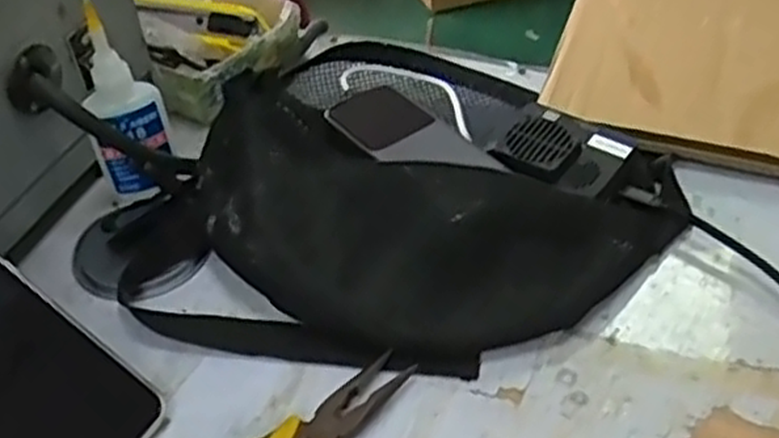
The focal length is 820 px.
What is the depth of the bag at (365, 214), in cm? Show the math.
Edges: (197, 166), (688, 225)
Physical size ≈ 28.7 cm
Size in the image = √((688 - 197)² + (225 - 166)²) = 495 px
Distance from the camera = focal length · physical size / size in the image = 820 · 28.7 / 495 = 47.5 cm
